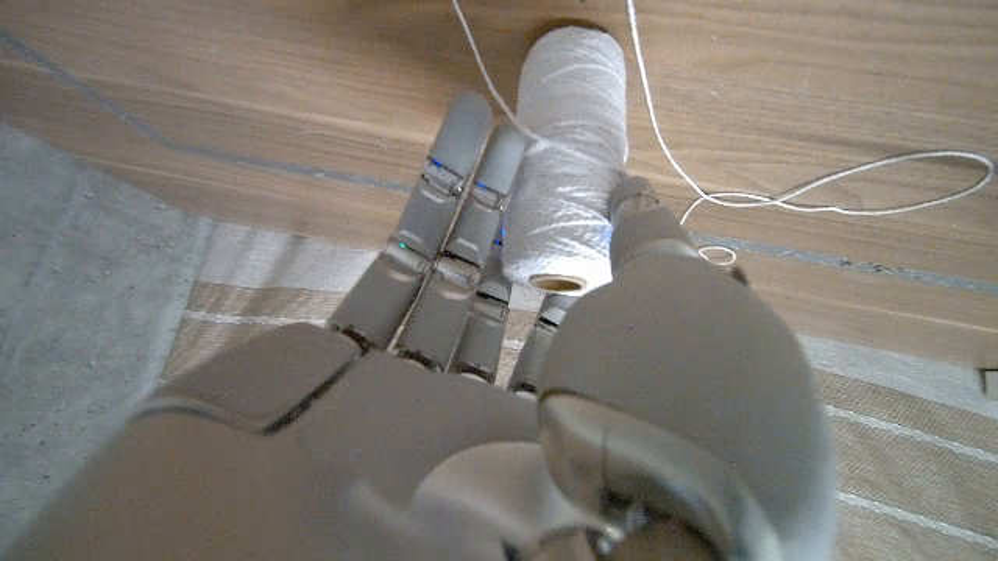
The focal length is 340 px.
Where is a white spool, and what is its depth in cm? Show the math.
Pixel: (573, 77)
Edges: (524, 154), (620, 165)
Apparent span = √((620 − 524)² + (165 − 154)²) = 97 px
Physical span ≈ 3.0 cm
Depth = focal length × physical span ÷ apparent span = 340 × 3.0 ÷ 97 = 10.5 cm
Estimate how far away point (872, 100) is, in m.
0.149
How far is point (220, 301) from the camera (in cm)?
57.5
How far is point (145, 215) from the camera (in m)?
0.534
